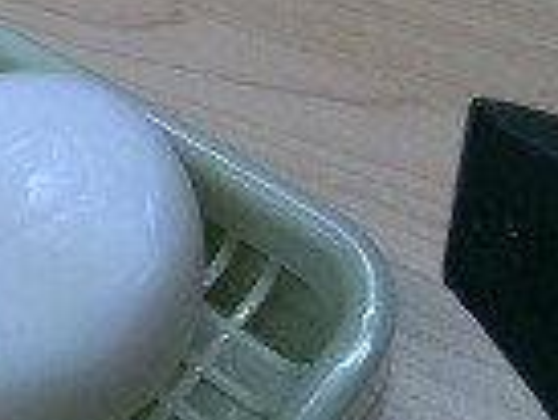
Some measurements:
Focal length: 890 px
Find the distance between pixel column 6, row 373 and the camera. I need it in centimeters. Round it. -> 13 cm.
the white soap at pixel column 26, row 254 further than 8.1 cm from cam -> Yes.
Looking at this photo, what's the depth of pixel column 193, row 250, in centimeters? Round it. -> 15 cm.
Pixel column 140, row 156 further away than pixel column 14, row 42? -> No.
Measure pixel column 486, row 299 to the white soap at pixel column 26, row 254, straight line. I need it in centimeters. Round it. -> 7 cm.
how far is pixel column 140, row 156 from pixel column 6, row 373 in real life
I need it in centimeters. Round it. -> 4 cm.
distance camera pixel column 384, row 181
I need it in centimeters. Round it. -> 21 cm.
